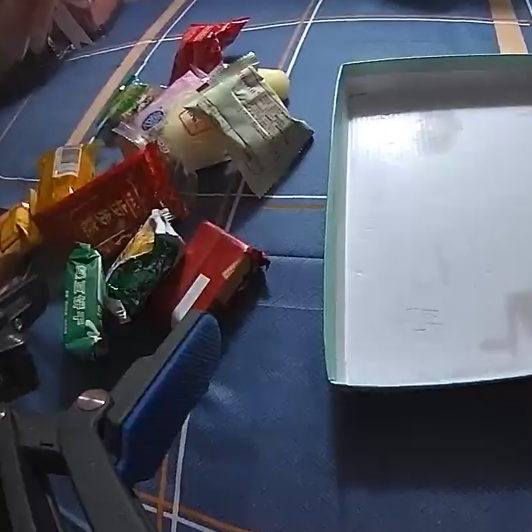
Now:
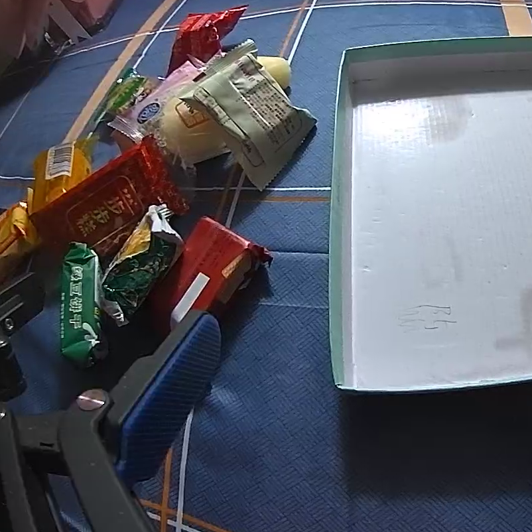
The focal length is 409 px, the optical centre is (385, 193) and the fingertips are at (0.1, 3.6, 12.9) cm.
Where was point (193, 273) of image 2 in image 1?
[194, 274]
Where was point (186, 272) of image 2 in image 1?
[187, 274]
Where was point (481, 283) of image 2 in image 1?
[468, 288]
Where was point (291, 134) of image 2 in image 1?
[289, 144]
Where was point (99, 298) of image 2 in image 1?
[102, 296]
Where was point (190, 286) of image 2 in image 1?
[190, 287]
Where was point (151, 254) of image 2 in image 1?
[155, 255]
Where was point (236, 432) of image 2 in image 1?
[232, 426]
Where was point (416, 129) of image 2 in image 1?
[409, 141]
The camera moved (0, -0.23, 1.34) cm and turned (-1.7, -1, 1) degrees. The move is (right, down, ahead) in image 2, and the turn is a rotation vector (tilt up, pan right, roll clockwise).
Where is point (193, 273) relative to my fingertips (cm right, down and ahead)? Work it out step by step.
In image 1: (194, 274)
Lens distortion: large, but it has little effect on this depth
With the camera's turn undone = (194, 274) rotated by (1.7, 1, -1) degrees = (205, 264)
Shift in x = 205 − 193 = 12 px
Pixels from centre = 205 − 385 = -180 px
Depth = (focal length × move right − pixels from centre × move ahead) ÷ shift = (409 × 0 − (-180) × 1.34) ÷ 12 = (0 − (-241.2)) ÷ 12 = 241.2 ÷ 12 = 20.1 cm
Right of the camera ≈ -10.3 cm
Down from the camera ≈ 4.3 cm
Offset = (right, down, depth) − fingertips = (-10.3, 4.3, 20.1) − (0.1, 3.6, 12.9) = (-10.4, 0.7, 7.2) cm
Between the fingers? no
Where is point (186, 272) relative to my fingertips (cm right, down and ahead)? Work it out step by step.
In image 1: (187, 274)
Lens distortion: large, but it has little effect on this depth
With the camera's turn undone = (187, 274) rotated by (1.7, 1, -1) degrees = (198, 264)
Shift in x = 198 − 186 = 12 px
Pixels from centre = 198 − 385 = -187 px
Depth = (focal length × move right − pixels from centre × move ahead) ÷ shift = (409 × 0 − (-187) × 1.34) ÷ 12 = (0 − (-250.58)) ÷ 12 = 250.58 ÷ 12 = 20.9 cm
Right of the camera ≈ -11.2 cm
Down from the camera ≈ 4.5 cm
Offset = (right, down, depth) − fingertips = (-11.2, 4.5, 20.9) − (0.1, 3.6, 12.9) = (-11.3, 0.9, 8.0) cm
Between the fingers? no
